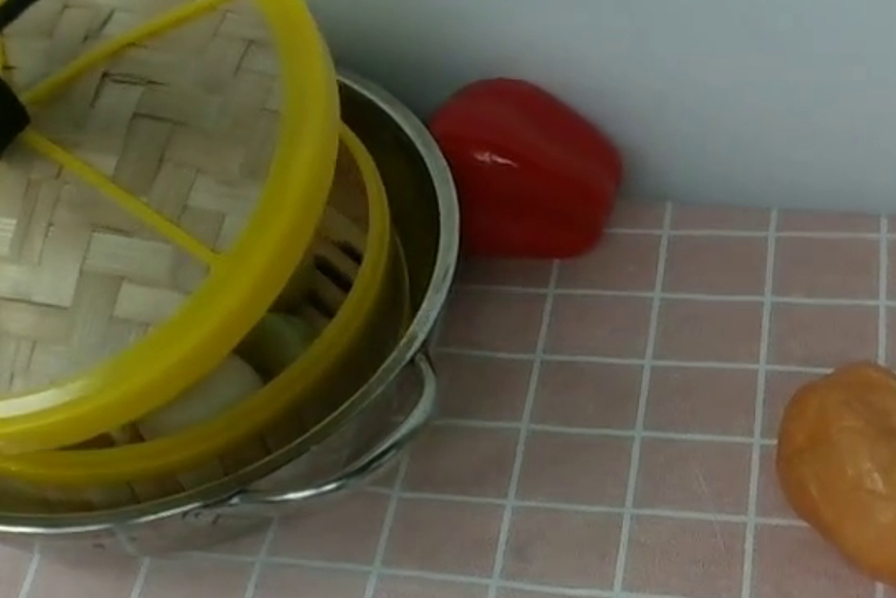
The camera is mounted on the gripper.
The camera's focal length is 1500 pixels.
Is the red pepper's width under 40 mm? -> No
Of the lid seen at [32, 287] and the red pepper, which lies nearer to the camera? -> lid
